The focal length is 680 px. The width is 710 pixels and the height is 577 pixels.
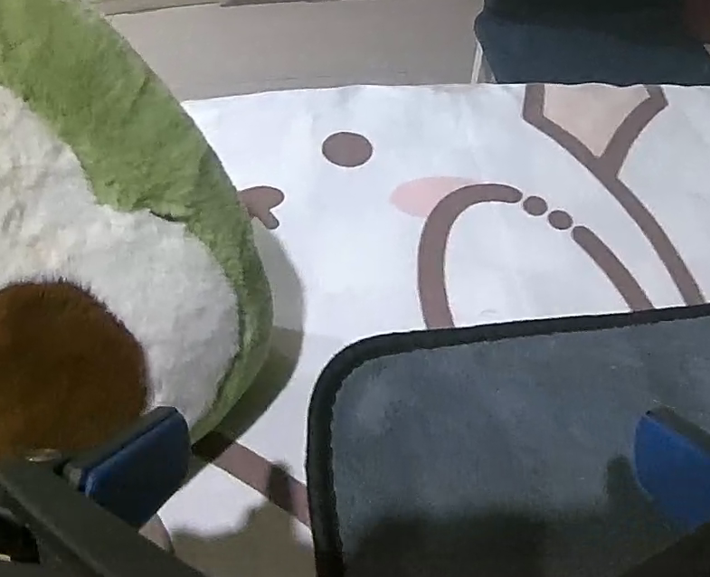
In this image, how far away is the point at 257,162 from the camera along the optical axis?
0.312 metres

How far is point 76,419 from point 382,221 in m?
0.164

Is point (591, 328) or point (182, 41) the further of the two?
point (182, 41)

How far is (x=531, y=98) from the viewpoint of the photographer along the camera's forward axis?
34.7cm

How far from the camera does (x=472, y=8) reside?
69.32 inches

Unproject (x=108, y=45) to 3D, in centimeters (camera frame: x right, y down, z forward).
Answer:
(-7.2, -6.9, 17.7)

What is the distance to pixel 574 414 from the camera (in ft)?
0.748

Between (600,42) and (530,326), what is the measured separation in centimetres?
85.6

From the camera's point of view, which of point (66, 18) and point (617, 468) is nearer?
point (66, 18)

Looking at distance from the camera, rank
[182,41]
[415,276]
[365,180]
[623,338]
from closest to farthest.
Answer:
[623,338], [415,276], [365,180], [182,41]

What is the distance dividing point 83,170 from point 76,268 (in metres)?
0.025

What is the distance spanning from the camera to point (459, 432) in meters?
0.222

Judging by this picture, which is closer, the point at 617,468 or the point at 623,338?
the point at 617,468

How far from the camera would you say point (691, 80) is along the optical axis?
910 millimetres

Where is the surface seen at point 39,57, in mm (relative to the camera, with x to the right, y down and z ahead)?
(-85, -60, 158)

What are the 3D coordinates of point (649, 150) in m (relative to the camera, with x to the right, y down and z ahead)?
(0.155, -0.072, 0.328)

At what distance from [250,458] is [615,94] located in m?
0.281

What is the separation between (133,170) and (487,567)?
0.508ft

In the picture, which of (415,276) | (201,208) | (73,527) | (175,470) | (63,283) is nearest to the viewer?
(73,527)

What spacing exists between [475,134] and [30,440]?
0.823 ft

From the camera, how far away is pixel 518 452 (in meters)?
0.218

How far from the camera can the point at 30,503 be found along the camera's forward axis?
8.3 cm

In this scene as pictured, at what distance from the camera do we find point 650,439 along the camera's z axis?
13.0 cm
